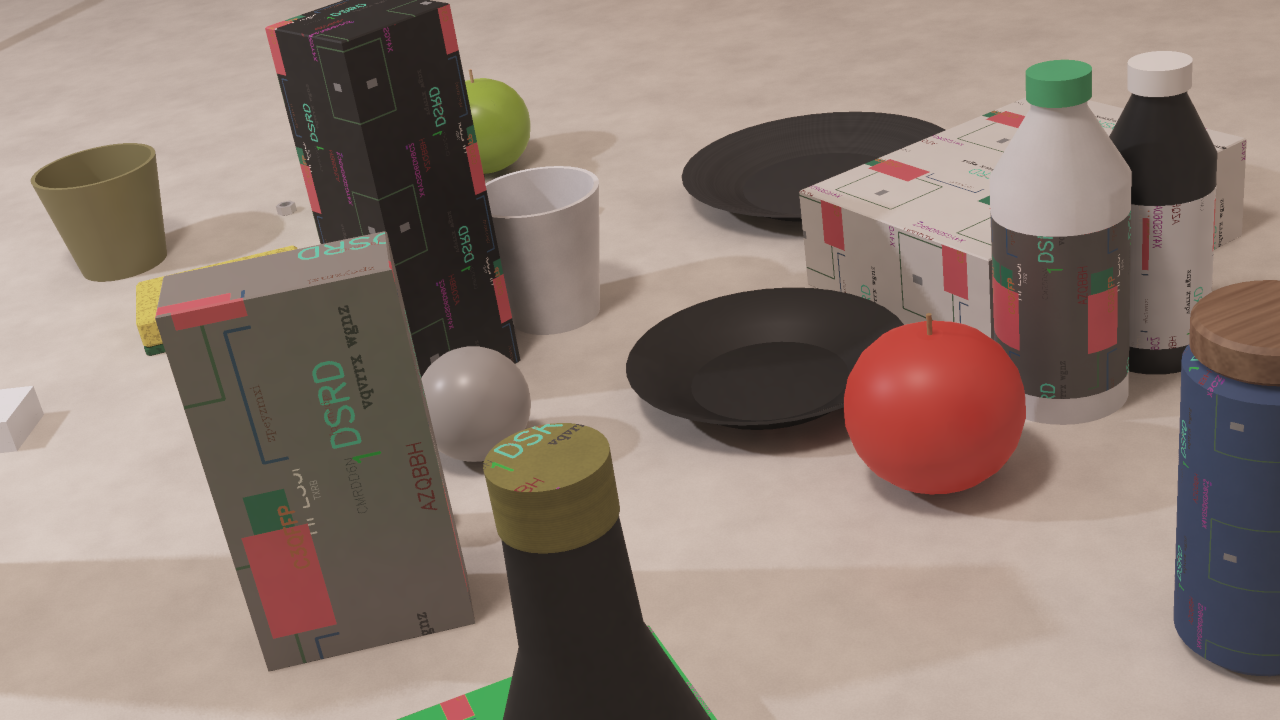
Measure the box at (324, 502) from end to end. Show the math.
Physical size ≈ 18.2 cm
Edge pixels: (266, 255), (359, 650)
Apparent size = √((359 − 266)² + (650 − 255)²) = 406 px
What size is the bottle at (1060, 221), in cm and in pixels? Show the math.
Physical size ≈ 17.9 cm
Edge pixels: (1060, 60), (1060, 424)
Apparent size = 424 − 60 = 364 px
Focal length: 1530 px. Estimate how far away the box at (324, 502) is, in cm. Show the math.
Distance = focal length × physical size ÷ apparent size = 1530 × 18.2 ÷ 406 = 68.6 cm
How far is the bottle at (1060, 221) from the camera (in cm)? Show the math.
Distance = focal length × physical size ÷ apparent size = 1530 × 17.9 ÷ 364 = 75.2 cm
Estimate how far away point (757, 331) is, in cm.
88.3
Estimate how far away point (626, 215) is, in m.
1.08
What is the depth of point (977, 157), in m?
0.92
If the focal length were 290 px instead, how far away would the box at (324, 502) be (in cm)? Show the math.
Distance = focal length × physical size ÷ apparent size = 290 × 18.2 ÷ 406 = 13.0 cm
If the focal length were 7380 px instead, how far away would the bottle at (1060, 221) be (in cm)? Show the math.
Distance = focal length × physical size ÷ apparent size = 7380 × 17.9 ÷ 364 = 362.9 cm
